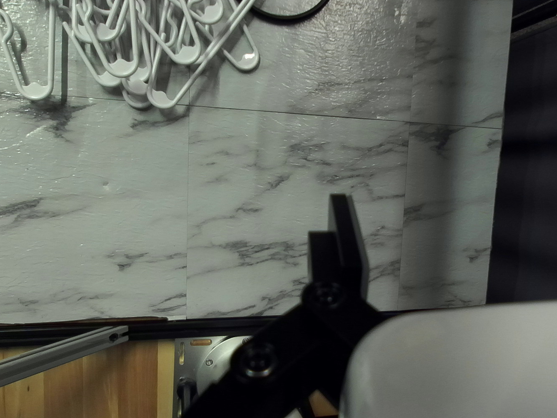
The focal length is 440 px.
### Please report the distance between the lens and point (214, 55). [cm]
56.0 cm

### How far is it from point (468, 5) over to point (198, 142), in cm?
43.9 cm

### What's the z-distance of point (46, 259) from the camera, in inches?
21.5 in

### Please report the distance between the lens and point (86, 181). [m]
0.546 m

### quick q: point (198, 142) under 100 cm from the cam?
Yes

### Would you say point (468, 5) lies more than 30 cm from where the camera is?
Yes

